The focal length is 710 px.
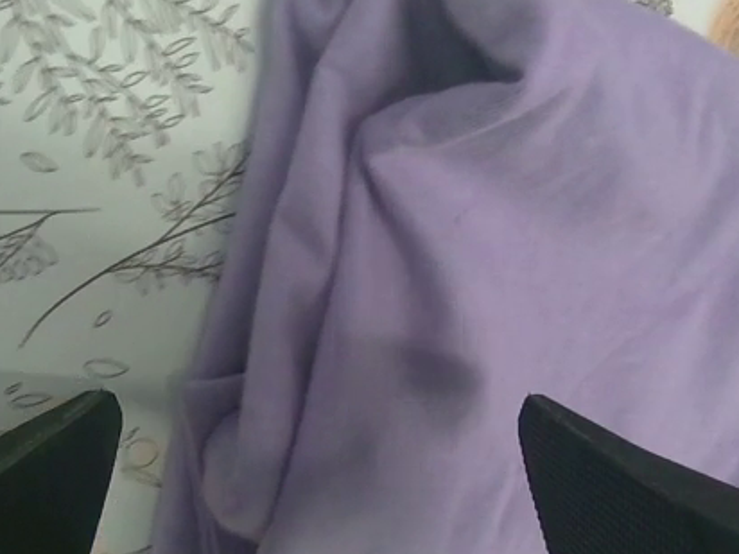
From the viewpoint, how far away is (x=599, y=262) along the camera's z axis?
7.26 inches

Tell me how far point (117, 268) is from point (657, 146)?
12.7 centimetres

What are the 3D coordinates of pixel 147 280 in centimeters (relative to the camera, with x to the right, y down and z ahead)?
(-4.6, 0.1, 14.5)

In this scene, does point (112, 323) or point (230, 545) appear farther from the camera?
point (230, 545)

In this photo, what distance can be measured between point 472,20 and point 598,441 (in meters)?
0.08

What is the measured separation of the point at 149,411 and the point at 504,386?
3.32 inches

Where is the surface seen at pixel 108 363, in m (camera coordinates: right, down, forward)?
(-0.055, 0.018, 0.145)

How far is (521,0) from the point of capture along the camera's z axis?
0.426 ft

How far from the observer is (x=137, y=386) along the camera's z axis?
0.15m

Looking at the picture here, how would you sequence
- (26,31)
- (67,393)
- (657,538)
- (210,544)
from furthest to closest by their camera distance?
(210,544)
(67,393)
(26,31)
(657,538)

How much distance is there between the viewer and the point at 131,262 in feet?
0.47

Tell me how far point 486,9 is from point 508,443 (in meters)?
0.10

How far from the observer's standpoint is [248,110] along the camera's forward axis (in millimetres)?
146

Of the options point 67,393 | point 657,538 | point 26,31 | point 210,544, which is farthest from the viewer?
point 210,544

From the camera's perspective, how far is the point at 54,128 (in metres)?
0.13

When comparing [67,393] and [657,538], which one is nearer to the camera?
[657,538]

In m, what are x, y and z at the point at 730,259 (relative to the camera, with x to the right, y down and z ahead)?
(0.105, -0.005, 0.213)

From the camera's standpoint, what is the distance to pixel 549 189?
0.16 meters

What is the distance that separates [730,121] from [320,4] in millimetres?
113

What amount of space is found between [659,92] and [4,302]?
0.489 ft

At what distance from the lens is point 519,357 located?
0.18 meters

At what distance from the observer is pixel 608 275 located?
0.618 feet

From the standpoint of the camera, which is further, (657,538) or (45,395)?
(45,395)
